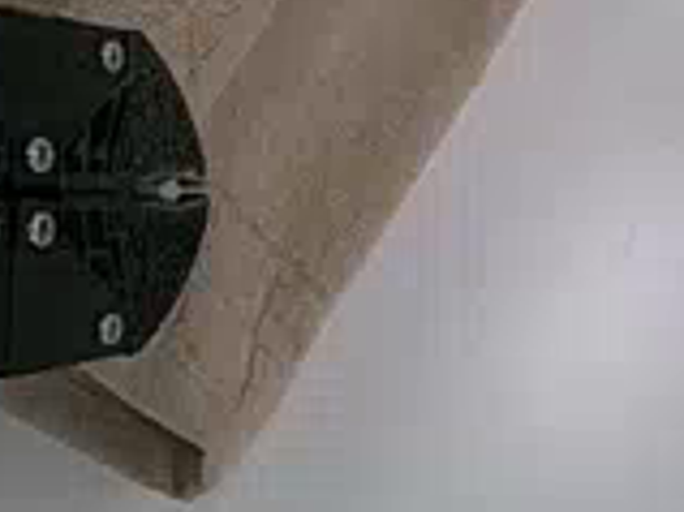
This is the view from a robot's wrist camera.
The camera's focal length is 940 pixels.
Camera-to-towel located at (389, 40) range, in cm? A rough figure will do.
34

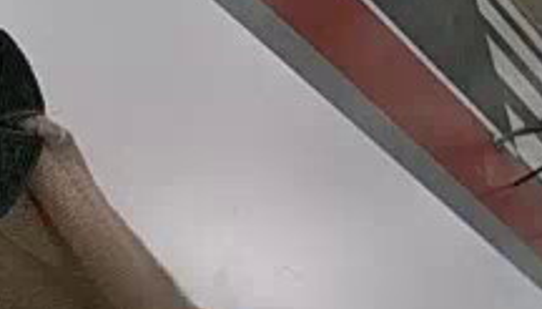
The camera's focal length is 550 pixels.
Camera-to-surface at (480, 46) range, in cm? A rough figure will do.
456

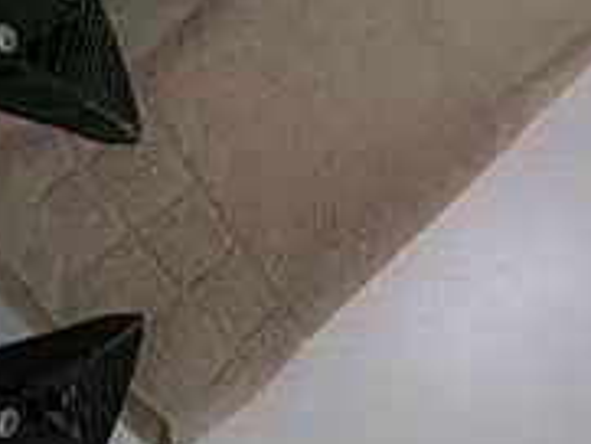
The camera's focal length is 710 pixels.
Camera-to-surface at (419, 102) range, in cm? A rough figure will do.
33

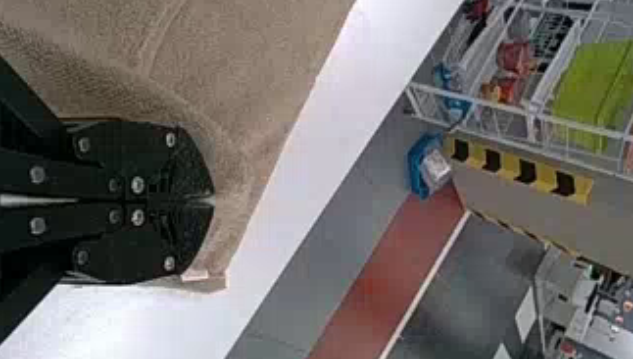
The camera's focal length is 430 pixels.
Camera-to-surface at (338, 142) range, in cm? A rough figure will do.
45

